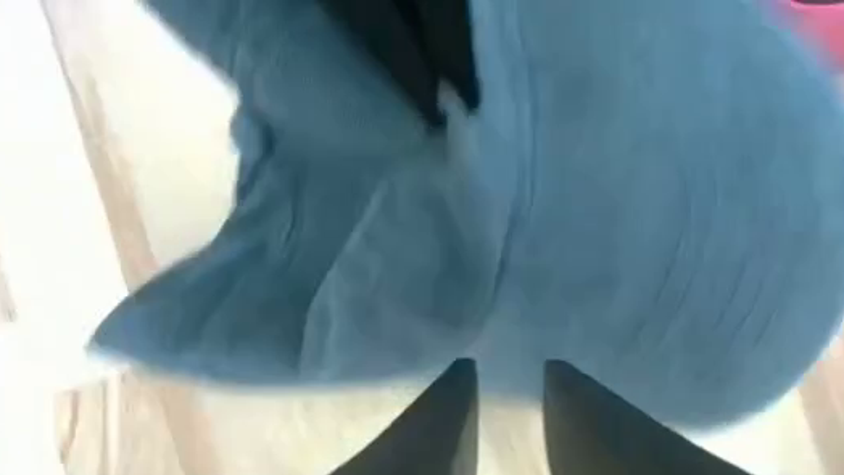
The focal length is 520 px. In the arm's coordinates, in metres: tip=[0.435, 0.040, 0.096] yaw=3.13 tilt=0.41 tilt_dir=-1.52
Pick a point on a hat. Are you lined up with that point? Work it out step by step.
Hat: pixel (599, 210)
Where the gripper would land: (510, 369)
Offset right in the picture ≈ 0.020 m
Offset up in the picture ≈ 0.037 m
Picture right, in the arm's axes = (cos(yaw), sin(yaw)) = (cos(3.13), sin(3.13)) = (-1.000, 0.012)
Picture up, in the arm's axes = (-sin(yaw), cos(yaw)) = (-0.012, -1.000)
Move = offset right × picture right + offset up × picture up = 0.020 × (-1.000, 0.012) + 0.037 × (-0.012, -1.000) = (-0.020, -0.037) m
Goal = tip + move = (0.435, 0.040) + (-0.020, -0.037) = (0.415, 0.003) m
Distance to move = √((-0.020)² + (-0.037)²) = 0.042 m
Lined up (within 0.02 m)? 0.042 ≥ 0.02, so no
